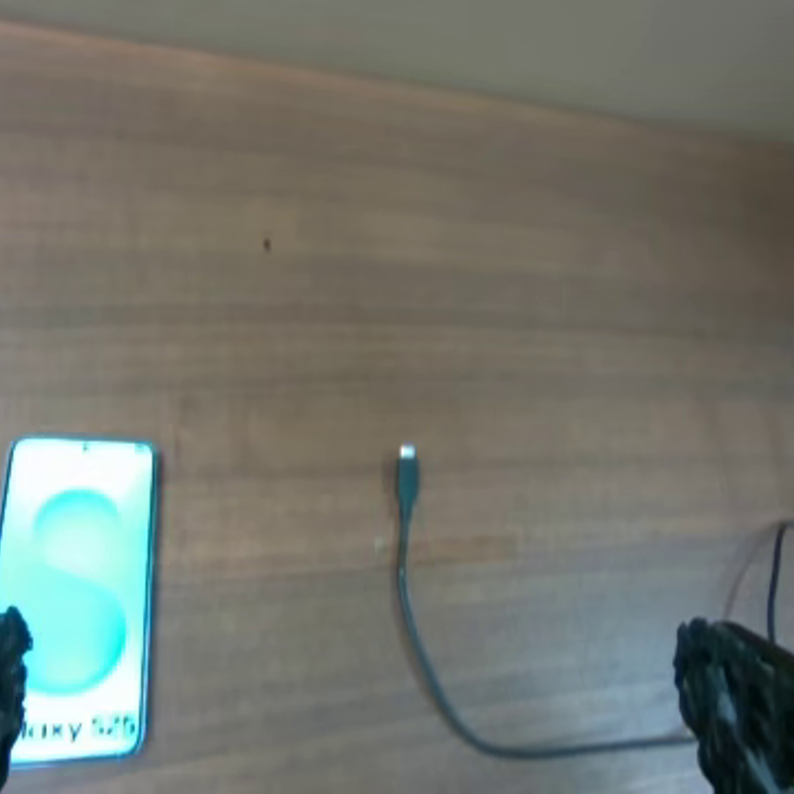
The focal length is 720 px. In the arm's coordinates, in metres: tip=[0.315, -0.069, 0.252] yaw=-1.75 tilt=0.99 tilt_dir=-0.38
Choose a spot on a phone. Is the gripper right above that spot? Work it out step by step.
Phone: pixel (71, 554)
Going straight down, the gripper lands at: (186, 746)
Offset right in the image ≈ -0.064 m
Offset up in the image ≈ 0.078 m
Image right, in the arm's axes = (cos(yaw), sin(yaw)) = (cos(-1.75), sin(-1.75)) = (-0.178, -0.984)
Image up, in the arm's axes = (-sin(yaw), cos(yaw)) = (0.984, -0.178)
Move = offset right × image right + offset up × image up = -0.064 × (-0.178, -0.984) + 0.078 × (0.984, -0.178) = (0.088, 0.049) m
Goal = tip + move = (0.315, -0.069) + (0.088, 0.049) = (0.403, -0.020) m
Length of the move = √(0.088² + 0.049²) = 0.101 m
Lined up (within 0.02 m)? 0.101 ≥ 0.02, so no
